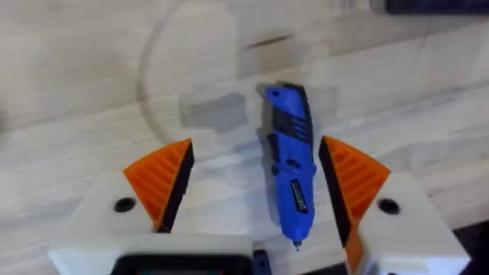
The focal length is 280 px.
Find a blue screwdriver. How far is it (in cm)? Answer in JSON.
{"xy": [293, 176], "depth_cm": 32.5}
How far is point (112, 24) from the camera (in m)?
0.287
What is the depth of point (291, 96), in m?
0.305
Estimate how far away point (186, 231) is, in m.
0.368
